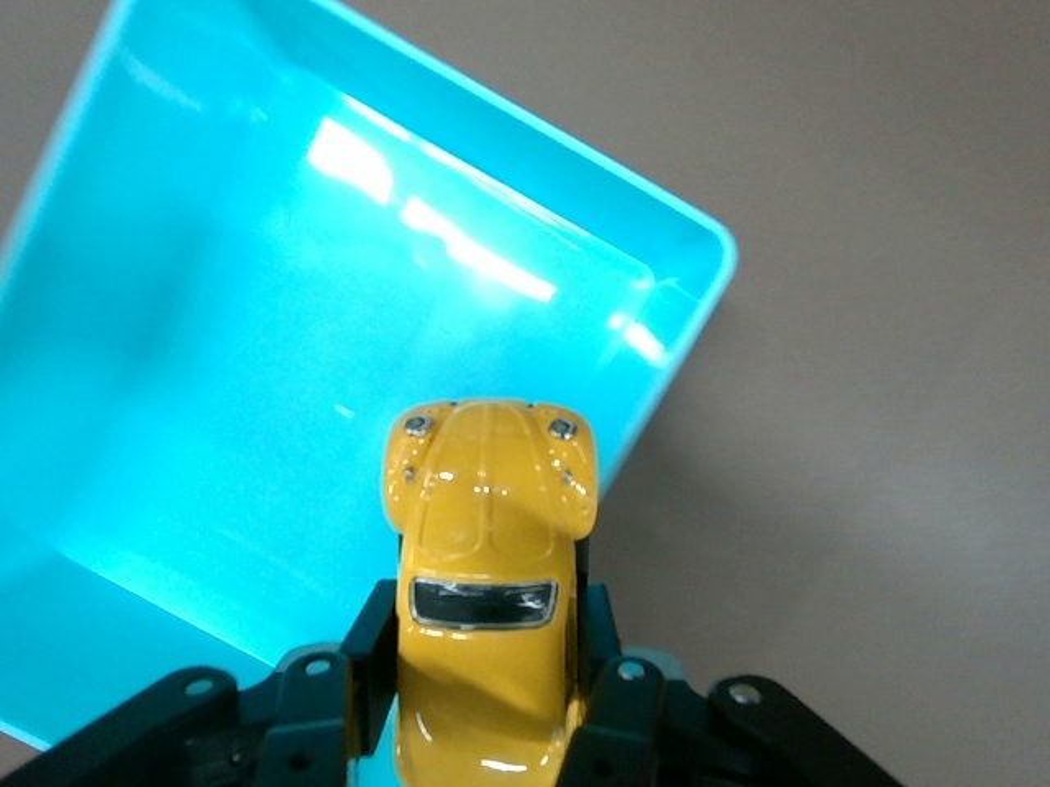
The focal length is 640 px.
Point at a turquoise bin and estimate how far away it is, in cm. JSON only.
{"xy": [289, 233], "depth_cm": 33.0}
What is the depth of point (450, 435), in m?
0.141
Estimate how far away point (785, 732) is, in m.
0.100
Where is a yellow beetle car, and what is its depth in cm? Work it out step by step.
Pixel: (489, 484)
Edge pixels: (397, 593), (576, 593)
Span in pixels = 576 - 397 = 179 px
True span ≈ 3.8 cm
Distance from the camera = focal length * true span / span in pixels = 640 * 3.8 / 179 = 13.6 cm
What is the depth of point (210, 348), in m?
0.337
